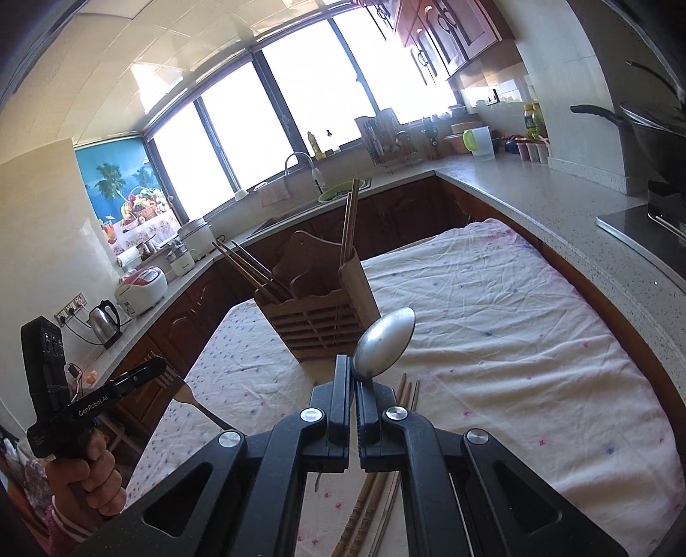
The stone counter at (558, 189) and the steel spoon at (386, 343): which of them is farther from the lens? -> the stone counter
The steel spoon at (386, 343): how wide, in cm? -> 2 centimeters
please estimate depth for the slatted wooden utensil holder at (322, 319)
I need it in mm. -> 353 millimeters
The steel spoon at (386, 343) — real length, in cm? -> 4 centimeters
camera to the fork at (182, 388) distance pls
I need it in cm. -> 22 centimeters
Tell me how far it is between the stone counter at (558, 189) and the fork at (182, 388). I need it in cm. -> 81 centimeters
